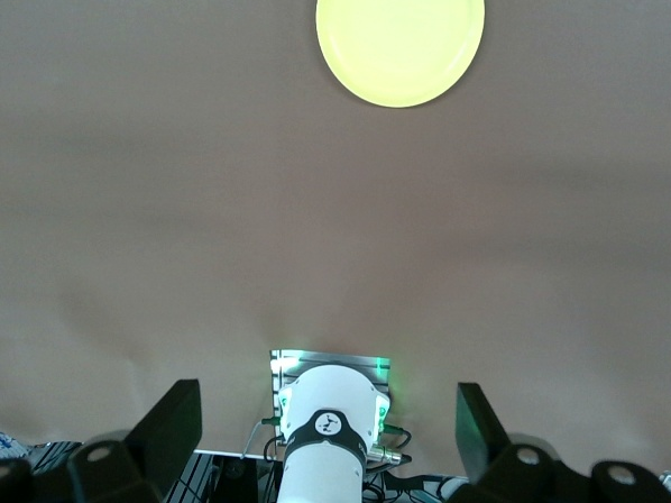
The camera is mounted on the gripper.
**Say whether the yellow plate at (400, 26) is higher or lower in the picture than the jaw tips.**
In the picture, the yellow plate at (400, 26) appears higher than the jaw tips.

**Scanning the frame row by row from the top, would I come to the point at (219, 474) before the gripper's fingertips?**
No.

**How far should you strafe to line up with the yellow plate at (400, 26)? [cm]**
About 6 centimeters to the right.

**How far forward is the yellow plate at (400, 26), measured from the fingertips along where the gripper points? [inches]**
About 14 inches along the axis.

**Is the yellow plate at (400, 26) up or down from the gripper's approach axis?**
Shift up.

